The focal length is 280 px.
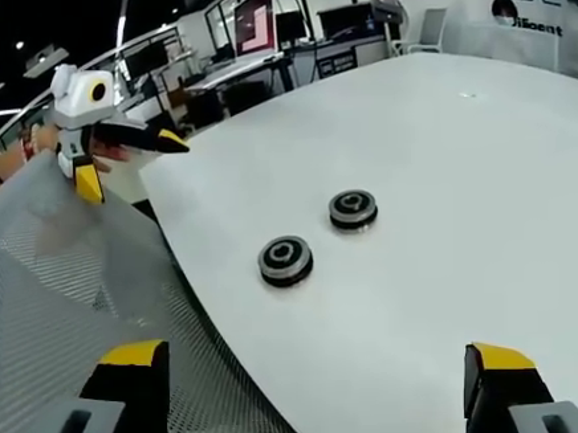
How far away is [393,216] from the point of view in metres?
0.241

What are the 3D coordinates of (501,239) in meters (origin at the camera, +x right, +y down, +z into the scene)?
(0.175, 0.021, 0.184)

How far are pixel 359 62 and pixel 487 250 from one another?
228.7 cm

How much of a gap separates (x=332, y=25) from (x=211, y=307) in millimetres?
3058

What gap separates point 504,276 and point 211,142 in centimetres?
53.5

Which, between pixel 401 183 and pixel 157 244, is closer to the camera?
pixel 401 183

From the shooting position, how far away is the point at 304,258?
21.0cm

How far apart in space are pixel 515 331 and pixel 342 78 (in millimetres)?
756

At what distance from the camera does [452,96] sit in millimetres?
449

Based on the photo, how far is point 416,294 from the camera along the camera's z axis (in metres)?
0.176

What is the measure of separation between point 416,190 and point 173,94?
3.623m

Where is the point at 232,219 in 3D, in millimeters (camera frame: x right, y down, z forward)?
(-62, 3, 304)

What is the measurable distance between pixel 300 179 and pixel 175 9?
16.135ft

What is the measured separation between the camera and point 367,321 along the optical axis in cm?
17.3

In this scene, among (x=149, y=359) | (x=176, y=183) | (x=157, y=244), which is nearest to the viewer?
(x=149, y=359)

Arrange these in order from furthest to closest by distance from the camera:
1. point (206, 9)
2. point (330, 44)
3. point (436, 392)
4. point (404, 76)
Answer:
point (206, 9) → point (330, 44) → point (404, 76) → point (436, 392)

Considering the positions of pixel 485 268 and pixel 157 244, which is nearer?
pixel 485 268

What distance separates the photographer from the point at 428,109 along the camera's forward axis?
41.5 centimetres

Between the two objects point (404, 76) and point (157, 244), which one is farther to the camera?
point (404, 76)

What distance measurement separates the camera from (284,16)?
7.010 feet

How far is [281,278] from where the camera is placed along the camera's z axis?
207 millimetres

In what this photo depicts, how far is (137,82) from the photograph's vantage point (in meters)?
2.898

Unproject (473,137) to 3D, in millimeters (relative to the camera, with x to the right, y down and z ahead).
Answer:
(253, -109, 314)
